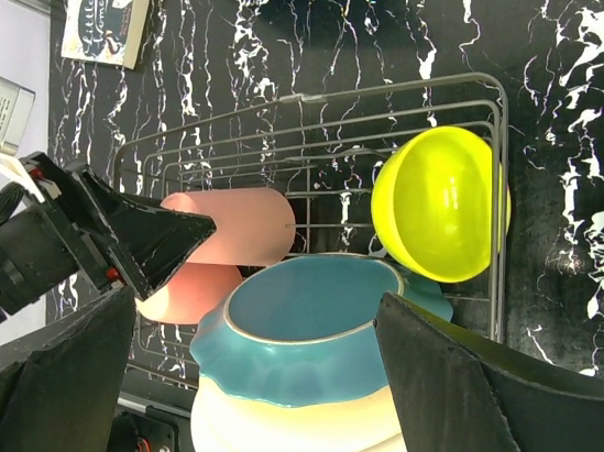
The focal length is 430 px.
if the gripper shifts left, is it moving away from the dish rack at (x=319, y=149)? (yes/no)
yes

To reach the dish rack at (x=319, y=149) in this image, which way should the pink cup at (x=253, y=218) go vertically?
up

